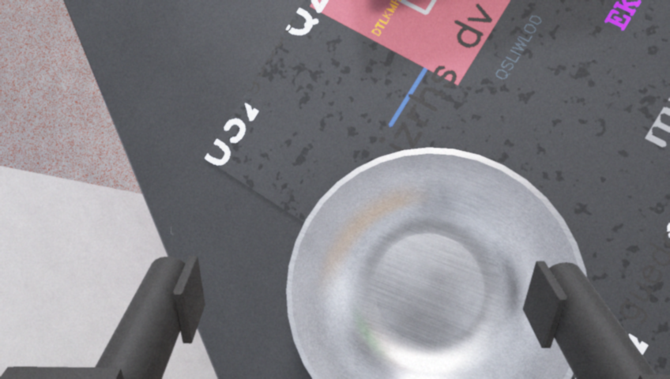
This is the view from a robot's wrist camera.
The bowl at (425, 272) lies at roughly 11.8 inches from the camera.
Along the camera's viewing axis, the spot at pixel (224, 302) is 12.8 inches out.
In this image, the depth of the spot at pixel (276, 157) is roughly 13.0 inches.
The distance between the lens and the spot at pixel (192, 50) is 13.9 inches.
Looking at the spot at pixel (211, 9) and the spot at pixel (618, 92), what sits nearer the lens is the spot at pixel (618, 92).
